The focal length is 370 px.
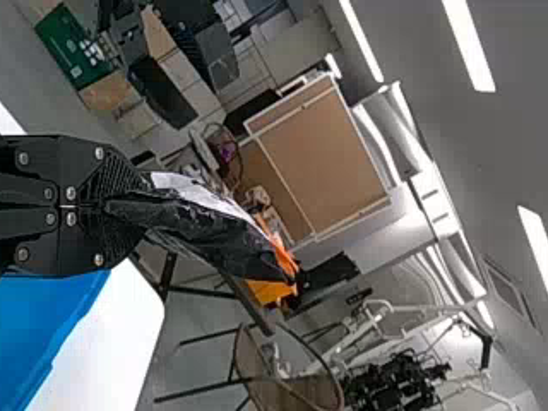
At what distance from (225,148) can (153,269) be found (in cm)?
117.7

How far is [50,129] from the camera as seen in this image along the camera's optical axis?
2.406 meters

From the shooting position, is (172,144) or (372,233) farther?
(372,233)

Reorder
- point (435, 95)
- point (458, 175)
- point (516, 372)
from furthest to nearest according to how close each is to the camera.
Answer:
point (516, 372), point (458, 175), point (435, 95)

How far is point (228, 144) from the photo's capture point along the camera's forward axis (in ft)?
9.943

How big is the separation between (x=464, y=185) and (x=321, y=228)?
1.862 meters

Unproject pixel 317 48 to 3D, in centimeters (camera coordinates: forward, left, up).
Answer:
(522.9, -60.4, 220.6)

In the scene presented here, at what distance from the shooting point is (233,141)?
304.2 cm

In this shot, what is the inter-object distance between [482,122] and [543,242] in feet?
3.991

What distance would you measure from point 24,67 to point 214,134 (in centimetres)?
142.5

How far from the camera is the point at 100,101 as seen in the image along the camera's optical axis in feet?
9.802

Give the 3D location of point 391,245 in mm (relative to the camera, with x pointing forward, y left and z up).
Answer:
(4961, -1536, -531)

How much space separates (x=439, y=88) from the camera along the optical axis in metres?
3.795

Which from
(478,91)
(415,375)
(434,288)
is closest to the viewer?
(415,375)

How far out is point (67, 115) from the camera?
2.704 meters

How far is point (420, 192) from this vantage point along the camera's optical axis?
422.7cm

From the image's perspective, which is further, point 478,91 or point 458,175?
point 458,175

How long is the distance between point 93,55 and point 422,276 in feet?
14.685

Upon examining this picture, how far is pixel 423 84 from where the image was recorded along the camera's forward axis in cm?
404.8

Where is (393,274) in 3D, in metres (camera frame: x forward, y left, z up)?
(4.898, -1.539, -0.903)

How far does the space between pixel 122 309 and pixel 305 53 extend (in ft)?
16.939

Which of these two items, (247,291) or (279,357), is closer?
(247,291)

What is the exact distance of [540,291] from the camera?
401.1 centimetres
